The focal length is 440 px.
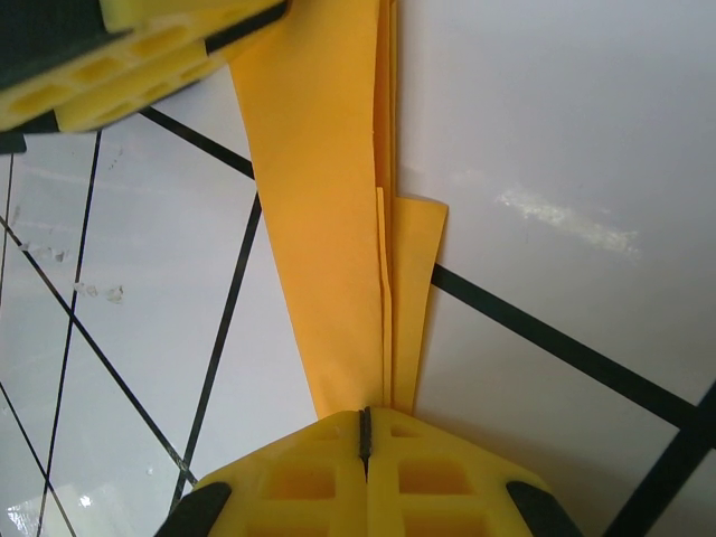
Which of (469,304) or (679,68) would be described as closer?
(679,68)

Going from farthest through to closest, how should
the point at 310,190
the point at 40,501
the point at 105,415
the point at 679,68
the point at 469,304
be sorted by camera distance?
the point at 40,501, the point at 105,415, the point at 310,190, the point at 469,304, the point at 679,68

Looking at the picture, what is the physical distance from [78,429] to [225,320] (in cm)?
13.0

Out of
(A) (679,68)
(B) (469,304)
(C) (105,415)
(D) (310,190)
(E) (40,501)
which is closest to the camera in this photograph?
(A) (679,68)

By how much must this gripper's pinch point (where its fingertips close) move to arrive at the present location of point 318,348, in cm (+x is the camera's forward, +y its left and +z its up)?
(1.0, 1.1, 1.7)

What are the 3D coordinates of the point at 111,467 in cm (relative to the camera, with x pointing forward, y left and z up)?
(18.1, 10.2, -8.0)

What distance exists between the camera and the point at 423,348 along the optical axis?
0.289 feet

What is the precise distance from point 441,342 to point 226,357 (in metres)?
0.070

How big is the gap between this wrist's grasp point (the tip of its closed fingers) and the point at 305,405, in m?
0.022

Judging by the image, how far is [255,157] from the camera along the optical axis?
11.3 cm

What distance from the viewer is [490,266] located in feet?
0.257

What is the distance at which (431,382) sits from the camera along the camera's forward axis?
87mm

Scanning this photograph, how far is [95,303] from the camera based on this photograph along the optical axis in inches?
7.14

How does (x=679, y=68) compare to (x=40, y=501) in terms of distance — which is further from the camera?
(x=40, y=501)

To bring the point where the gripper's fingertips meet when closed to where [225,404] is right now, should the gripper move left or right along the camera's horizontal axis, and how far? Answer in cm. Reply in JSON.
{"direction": "left", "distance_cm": 4.1}

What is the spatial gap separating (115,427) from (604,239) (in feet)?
0.609

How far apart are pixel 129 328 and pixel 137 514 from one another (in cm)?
7.2

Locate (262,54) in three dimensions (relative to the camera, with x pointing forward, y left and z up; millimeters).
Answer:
(108, 23, 54)

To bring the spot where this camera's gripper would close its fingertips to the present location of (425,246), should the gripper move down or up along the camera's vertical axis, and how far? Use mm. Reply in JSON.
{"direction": "up", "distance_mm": 39}

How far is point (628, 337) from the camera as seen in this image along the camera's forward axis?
0.217 ft

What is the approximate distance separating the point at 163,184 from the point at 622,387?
13.7 cm

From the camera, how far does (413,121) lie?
8.6 cm

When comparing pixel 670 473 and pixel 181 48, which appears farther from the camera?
pixel 181 48

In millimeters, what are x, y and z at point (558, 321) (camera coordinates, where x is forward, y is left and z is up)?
(72, -33, -8)

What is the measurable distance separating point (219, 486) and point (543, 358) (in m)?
0.055

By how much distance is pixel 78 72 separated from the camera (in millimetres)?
67

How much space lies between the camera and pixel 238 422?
12.6cm
